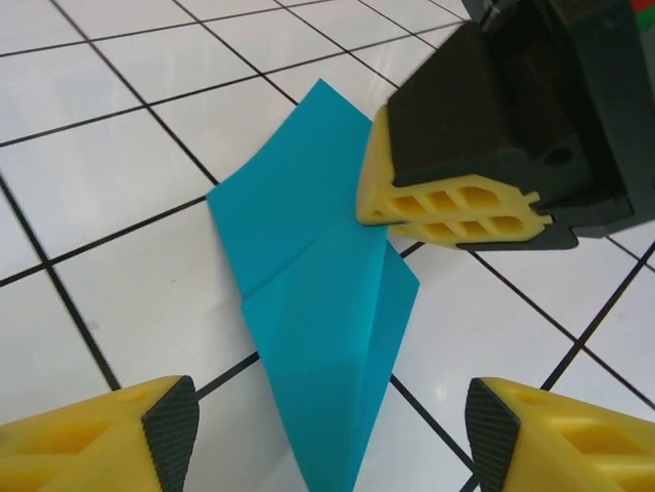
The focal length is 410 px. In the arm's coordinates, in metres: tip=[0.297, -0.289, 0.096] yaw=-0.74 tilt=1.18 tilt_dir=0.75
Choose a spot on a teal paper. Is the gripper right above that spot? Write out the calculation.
Teal paper: at (329, 291)
Spot straight below the gripper: (291, 476)
Offset right in the image ≈ 0.006 m
Offset up in the image ≈ 0.051 m
Image right, in the arm's axes = (cos(yaw), sin(yaw)) = (cos(-0.74), sin(-0.74)) = (0.738, -0.674)
Image up, in the arm's axes = (-sin(yaw), cos(yaw)) = (0.674, 0.738)
Move = offset right × image right + offset up × image up = 0.006 × (0.738, -0.674) + 0.051 × (0.674, 0.738) = (0.039, 0.034) m
Goal = tip + move = (0.297, -0.289) + (0.039, 0.034) = (0.336, -0.255) m
Distance to move = √(0.039² + 0.034²) = 0.052 m
Lined up (within 0.02 m)? 0.052 ≥ 0.02, so no
